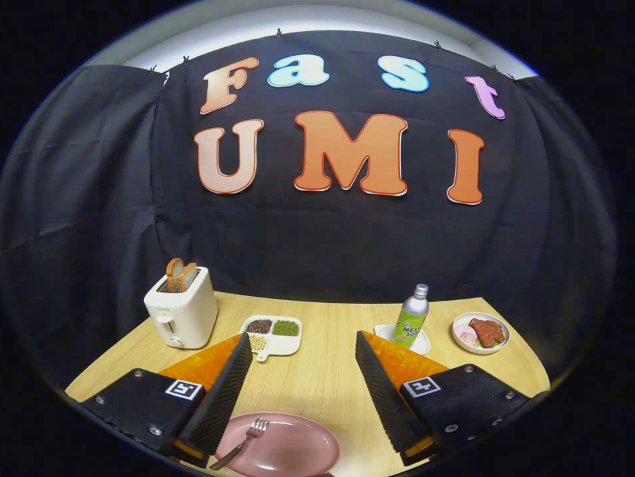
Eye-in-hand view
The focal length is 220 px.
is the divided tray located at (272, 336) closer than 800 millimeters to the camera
yes

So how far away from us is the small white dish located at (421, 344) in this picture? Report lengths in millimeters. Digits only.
439

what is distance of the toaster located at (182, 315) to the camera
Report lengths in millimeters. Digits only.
360

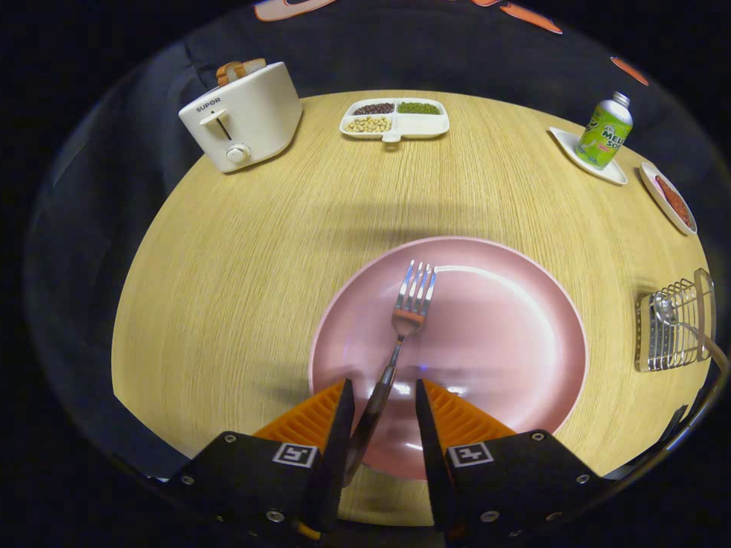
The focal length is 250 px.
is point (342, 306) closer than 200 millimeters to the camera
yes

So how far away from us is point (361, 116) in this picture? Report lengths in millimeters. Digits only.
319

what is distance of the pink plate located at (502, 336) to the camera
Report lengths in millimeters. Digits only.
169

